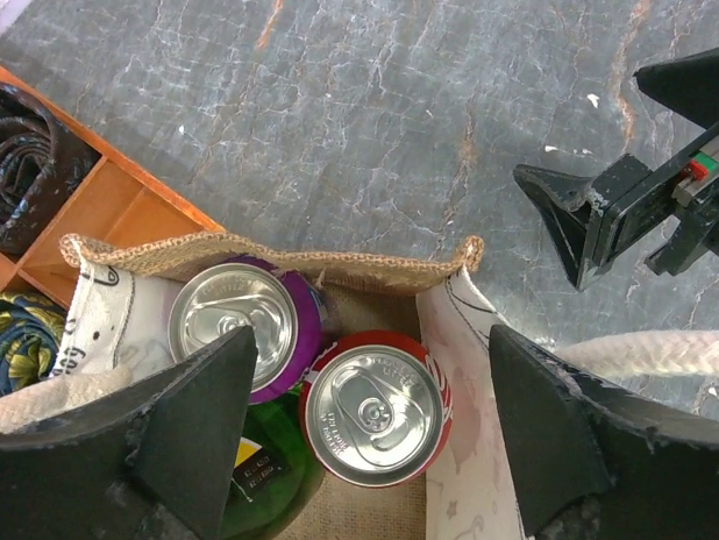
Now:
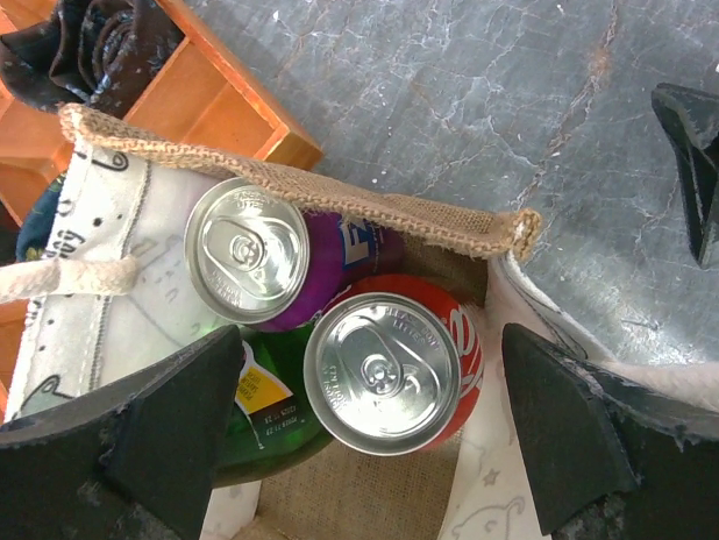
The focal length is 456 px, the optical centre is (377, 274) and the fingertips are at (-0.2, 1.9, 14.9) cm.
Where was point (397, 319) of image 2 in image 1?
[385, 366]
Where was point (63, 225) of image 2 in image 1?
[69, 342]
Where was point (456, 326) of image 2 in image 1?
[431, 367]
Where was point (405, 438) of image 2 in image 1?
[399, 468]
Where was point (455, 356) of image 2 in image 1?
[437, 391]
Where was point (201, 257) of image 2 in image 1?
[185, 351]
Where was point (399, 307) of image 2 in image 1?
[384, 356]
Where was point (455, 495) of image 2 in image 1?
[429, 535]
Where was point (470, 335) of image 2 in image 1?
[441, 374]
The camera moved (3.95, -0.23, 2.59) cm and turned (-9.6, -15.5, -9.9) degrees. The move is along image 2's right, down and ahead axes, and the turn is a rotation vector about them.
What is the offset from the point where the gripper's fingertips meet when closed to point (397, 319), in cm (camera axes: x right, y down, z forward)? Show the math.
Match in image 1: (385, 366)
Lens distortion: small
Without the rotation = (385, 366) rotated by (9.6, 15.5, 9.9) degrees = (500, 301)
Parallax in x = 500 - 397 = 103 px
Pixels from centre = 500 - 377 = 123 px
Depth = (focal length * move right - pixels from centre * move ahead) / parallax = (456 * 3.95 - 123 * 2.59) / 103 = (1801.2 - 318.57) / 103 = 1482.63 / 103 = 14.4 cm
Right of the camera = (x - centre x) * depth / focal length = (397 - 377) * 14.4 / 456 = 0.6 cm
Down from the camera = (y - centre y) * depth / focal length = (319 - 274) * 14.4 / 456 = 1.4 cm
Offset = (right, down, depth) - fingertips = (0.6, 1.4, 14.4) - (-0.2, 1.9, 14.9) = (0.8, -0.5, -0.5) cm
Between the fingers? yes
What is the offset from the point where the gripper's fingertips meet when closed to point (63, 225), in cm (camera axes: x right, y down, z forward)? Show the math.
Match in image 1: (69, 342)
Lens distortion: small
Without the rotation = (69, 342) rotated by (9.6, 15.5, 9.9) degrees = (224, 224)
Parallax in x = 224 - 63 = 161 px
Pixels from centre = 224 - 377 = -153 px
Depth = (focal length * move right - pixels from centre * move ahead) / parallax = (456 * 3.95 - (-153) * 2.59) / 161 = (1801.2 - (-396.27)) / 161 = 2197.47 / 161 = 13.6 cm
Right of the camera ≈ -9.5 cm
Down from the camera ≈ -1.5 cm
Offset = (right, down, depth) - fingertips = (-9.5, -1.5, 13.6) - (-0.2, 1.9, 14.9) = (-9.3, -3.4, -1.3) cm
Between the fingers? no
